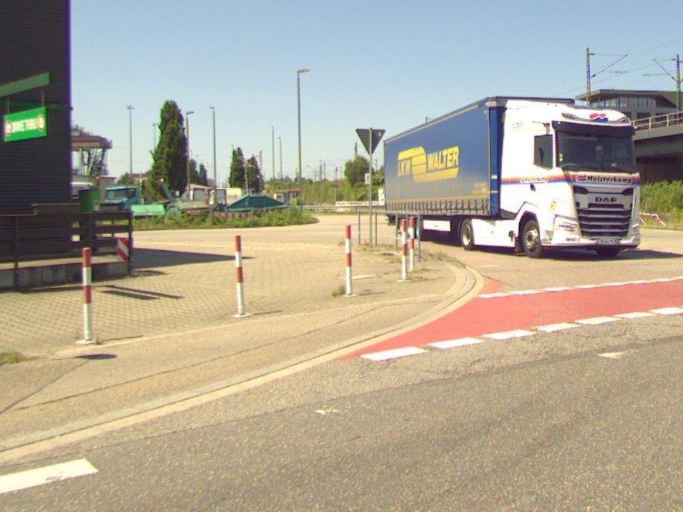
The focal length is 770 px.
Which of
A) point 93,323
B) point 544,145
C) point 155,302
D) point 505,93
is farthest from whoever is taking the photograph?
point 505,93

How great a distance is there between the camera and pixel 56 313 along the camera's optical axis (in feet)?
37.2

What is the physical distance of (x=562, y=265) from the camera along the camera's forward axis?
1568 centimetres

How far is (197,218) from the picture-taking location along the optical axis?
150 feet

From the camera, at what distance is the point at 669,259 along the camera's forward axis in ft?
55.7

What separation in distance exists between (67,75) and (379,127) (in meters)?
8.10

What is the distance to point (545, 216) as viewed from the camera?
18.0 metres

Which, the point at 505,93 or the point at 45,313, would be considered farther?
the point at 505,93

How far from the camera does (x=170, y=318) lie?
10.4m

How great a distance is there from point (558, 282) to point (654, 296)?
87.2 inches

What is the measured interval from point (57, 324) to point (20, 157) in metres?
7.63

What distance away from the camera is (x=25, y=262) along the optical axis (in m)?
15.0

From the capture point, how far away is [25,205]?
55.6 ft

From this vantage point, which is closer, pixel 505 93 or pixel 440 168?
pixel 505 93

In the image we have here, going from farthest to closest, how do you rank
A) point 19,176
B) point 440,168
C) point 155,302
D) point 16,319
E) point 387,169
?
point 387,169 → point 440,168 → point 19,176 → point 155,302 → point 16,319

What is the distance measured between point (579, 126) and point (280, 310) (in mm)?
10186

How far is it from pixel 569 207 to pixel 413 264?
4627 millimetres

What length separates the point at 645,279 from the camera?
42.1ft

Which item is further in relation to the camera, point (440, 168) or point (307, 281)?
point (440, 168)

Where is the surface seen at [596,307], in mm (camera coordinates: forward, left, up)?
(9133, -3117, -614)

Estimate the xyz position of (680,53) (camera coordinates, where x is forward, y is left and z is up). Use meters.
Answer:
(72.38, -34.05, 19.49)

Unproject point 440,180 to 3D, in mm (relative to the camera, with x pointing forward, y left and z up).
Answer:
(25103, -3294, 2403)

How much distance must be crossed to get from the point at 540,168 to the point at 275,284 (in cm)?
800
